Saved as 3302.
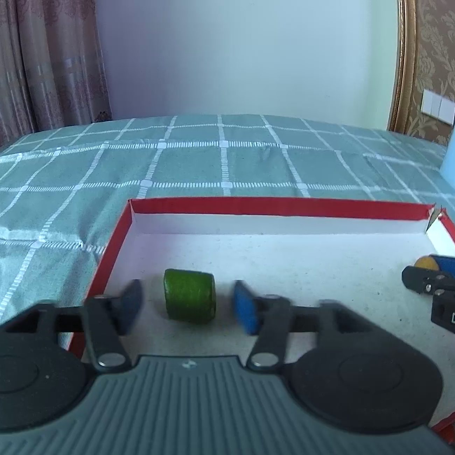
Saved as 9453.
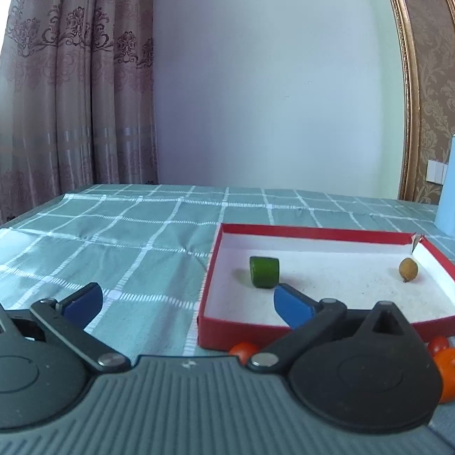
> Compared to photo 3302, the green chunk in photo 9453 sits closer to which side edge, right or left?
Right
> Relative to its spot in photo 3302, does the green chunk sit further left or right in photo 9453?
Right
